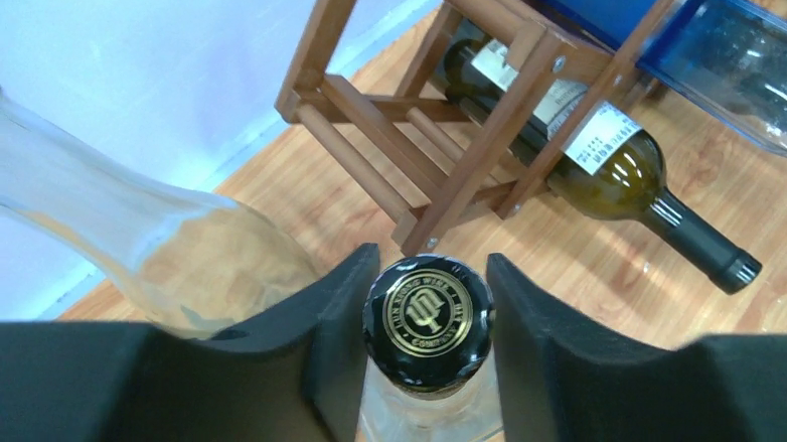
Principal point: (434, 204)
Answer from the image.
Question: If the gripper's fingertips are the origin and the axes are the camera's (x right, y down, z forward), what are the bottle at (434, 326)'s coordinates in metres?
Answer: (0.001, 0.011, -0.044)

